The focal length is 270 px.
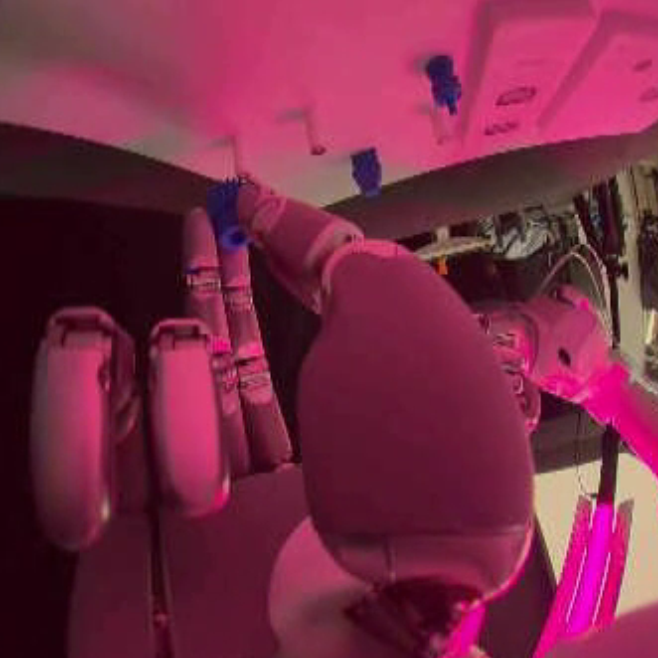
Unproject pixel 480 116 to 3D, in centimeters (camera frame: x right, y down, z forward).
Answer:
(9.7, -10.3, 13.3)

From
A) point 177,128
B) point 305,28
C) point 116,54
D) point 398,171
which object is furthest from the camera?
point 398,171

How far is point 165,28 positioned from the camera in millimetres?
52

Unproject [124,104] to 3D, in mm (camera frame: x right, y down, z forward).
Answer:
(-79, -71, 70)

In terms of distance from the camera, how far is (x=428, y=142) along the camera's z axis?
0.178 metres

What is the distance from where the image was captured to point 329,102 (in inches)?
4.59

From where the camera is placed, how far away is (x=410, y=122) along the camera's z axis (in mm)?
148

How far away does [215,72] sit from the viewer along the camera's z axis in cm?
7.8

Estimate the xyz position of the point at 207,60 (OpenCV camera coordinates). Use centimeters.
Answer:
(-4.2, -7.8, 7.1)

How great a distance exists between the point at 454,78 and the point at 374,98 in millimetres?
42

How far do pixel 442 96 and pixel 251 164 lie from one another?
0.117 m

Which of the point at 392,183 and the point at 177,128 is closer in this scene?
the point at 177,128

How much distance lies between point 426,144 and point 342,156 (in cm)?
6.7

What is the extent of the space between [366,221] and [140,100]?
37.1cm

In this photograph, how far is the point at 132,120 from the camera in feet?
0.263

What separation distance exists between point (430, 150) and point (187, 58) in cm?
18.6

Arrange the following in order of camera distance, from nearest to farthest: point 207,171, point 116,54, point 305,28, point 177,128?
point 116,54
point 305,28
point 177,128
point 207,171

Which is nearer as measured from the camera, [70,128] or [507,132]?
[70,128]

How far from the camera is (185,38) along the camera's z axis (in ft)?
0.191

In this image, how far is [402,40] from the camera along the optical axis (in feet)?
0.273

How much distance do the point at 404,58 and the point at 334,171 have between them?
0.372 ft

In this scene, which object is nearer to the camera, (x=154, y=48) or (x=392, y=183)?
(x=154, y=48)

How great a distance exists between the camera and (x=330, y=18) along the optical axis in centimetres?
6.9
